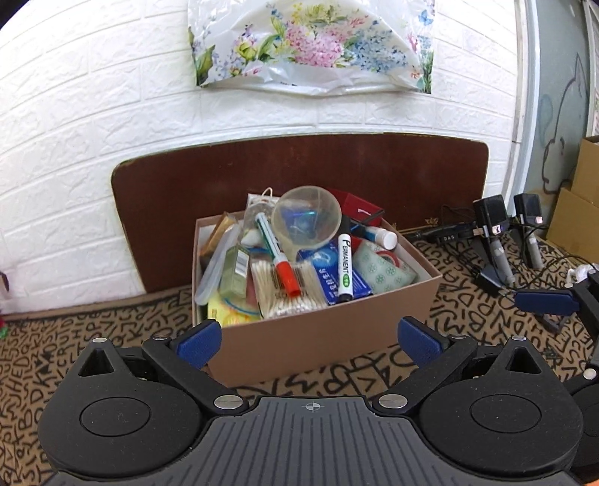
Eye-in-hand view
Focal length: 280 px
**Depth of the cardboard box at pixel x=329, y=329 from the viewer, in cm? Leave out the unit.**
30.7

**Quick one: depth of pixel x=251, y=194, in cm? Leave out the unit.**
46.1

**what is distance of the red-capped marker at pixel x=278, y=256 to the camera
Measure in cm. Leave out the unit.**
30.9

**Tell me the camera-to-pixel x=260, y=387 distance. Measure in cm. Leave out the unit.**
32.5

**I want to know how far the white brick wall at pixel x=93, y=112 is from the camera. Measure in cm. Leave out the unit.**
30.8

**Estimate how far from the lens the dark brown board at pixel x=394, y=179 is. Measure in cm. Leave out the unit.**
55.7

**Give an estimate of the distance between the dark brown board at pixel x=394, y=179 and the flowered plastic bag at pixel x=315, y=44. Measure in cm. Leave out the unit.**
31.7

